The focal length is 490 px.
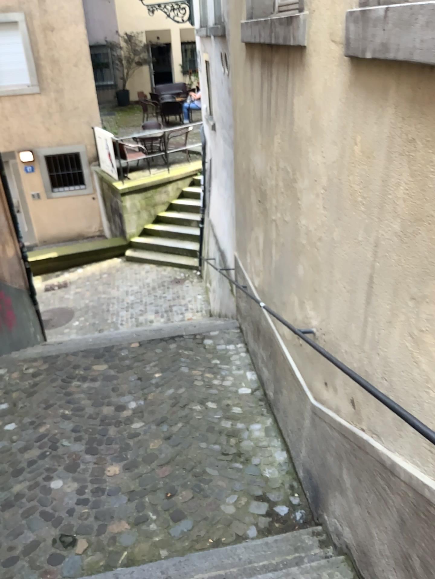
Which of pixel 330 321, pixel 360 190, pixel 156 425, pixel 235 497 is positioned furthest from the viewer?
pixel 156 425

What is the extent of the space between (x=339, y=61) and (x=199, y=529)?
8.47 feet

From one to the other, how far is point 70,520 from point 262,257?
214 centimetres

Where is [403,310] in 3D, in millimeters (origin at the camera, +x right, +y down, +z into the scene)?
(604, 86, 1572)

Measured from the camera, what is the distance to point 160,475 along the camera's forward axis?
10.8ft

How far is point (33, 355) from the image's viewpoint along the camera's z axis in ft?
15.6

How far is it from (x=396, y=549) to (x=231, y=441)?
74.0 inches

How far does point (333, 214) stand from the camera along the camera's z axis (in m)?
2.10

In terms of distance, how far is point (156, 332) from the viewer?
16.2 ft

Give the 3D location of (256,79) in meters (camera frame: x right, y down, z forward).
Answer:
(0.26, -1.32, 3.15)

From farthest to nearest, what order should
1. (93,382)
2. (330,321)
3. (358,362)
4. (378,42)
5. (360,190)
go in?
(93,382) → (330,321) → (358,362) → (360,190) → (378,42)

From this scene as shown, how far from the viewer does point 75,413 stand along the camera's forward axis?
3.89 meters

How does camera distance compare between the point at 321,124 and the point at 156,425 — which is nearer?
the point at 321,124

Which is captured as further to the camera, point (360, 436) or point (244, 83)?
point (244, 83)

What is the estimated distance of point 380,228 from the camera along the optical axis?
5.45 feet

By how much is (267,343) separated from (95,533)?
5.58 feet

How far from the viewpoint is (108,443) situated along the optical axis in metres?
3.58

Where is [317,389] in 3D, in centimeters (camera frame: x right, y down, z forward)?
(54, 57, 260)

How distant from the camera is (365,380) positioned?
1966 millimetres

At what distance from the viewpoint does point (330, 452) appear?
2.46 m

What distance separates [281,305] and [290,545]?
54.7 inches

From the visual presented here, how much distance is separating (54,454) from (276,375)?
5.56 ft

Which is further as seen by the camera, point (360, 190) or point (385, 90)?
point (360, 190)
